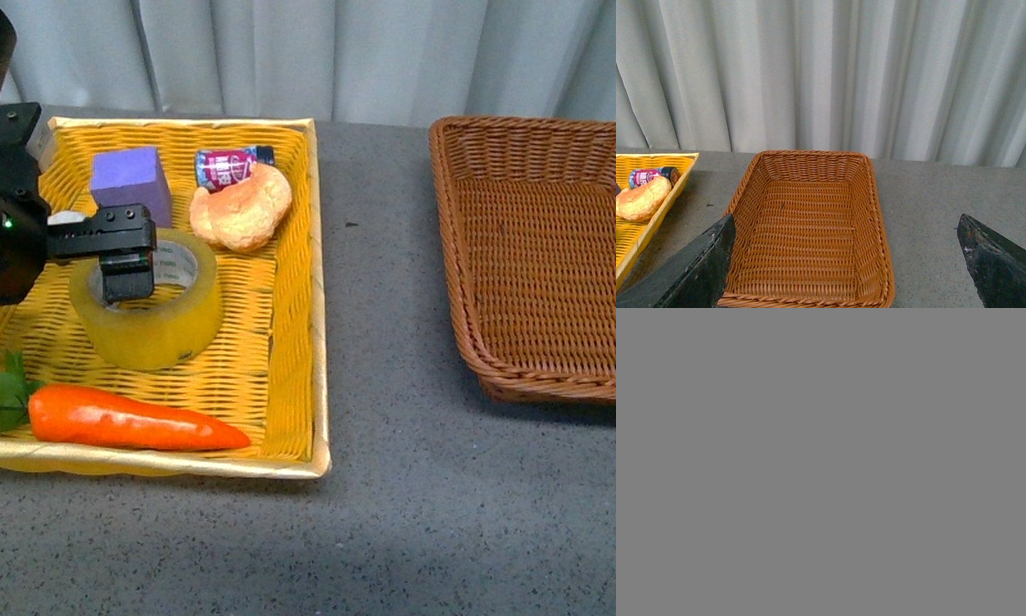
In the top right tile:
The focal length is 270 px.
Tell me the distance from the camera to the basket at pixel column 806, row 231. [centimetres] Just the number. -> 45.5
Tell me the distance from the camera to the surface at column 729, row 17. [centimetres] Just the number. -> 57.0
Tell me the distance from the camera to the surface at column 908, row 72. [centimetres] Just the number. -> 63.3
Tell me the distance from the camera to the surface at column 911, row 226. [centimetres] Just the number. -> 48.7
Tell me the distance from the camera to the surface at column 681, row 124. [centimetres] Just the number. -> 70.5
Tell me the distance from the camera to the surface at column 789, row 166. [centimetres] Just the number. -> 58.8
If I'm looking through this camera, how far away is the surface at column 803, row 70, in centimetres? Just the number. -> 62.6
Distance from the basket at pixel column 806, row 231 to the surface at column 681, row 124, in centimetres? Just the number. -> 47.2
